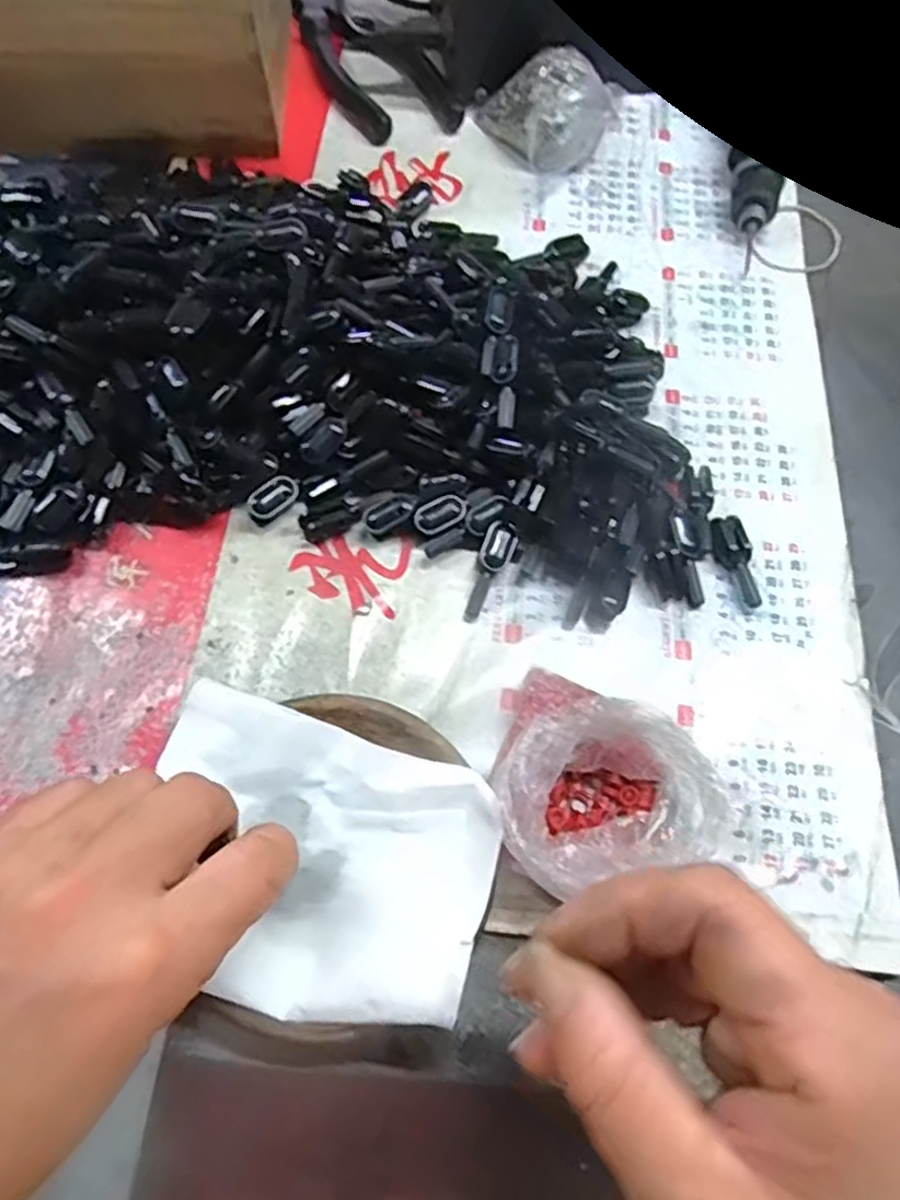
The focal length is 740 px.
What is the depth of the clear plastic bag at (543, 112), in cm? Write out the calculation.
Edge pixels: (501, 147), (595, 68)
Physical size ≈ 6.8 cm
Apparent size = √((595 - 501)² + (147 - 68)²) = 123 px
Depth = focal length × physical size / apparent size = 740 × 6.8 / 123 = 40.9 cm
